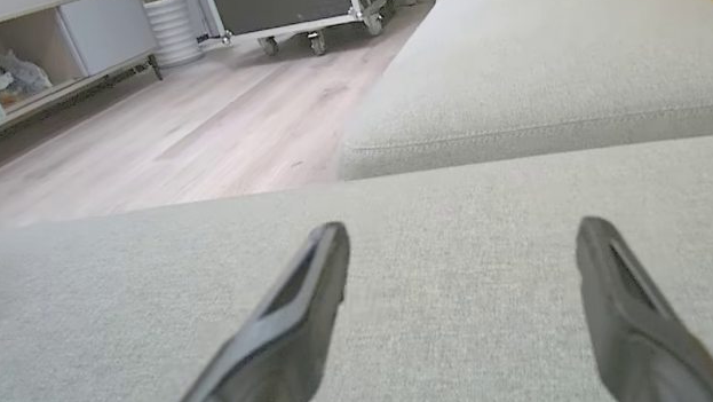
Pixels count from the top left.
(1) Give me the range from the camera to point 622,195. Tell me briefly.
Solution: Point 622,195 lies at roughly 32.8 cm from the camera.
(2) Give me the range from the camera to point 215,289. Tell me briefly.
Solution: Point 215,289 lies at roughly 35.1 cm from the camera.
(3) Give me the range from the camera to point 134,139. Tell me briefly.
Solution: Point 134,139 lies at roughly 221.3 cm from the camera.
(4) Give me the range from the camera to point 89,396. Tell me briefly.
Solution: Point 89,396 lies at roughly 29.5 cm from the camera.
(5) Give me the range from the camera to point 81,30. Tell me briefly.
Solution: Point 81,30 lies at roughly 266.4 cm from the camera.
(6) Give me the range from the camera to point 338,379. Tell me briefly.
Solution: Point 338,379 lies at roughly 25.5 cm from the camera.
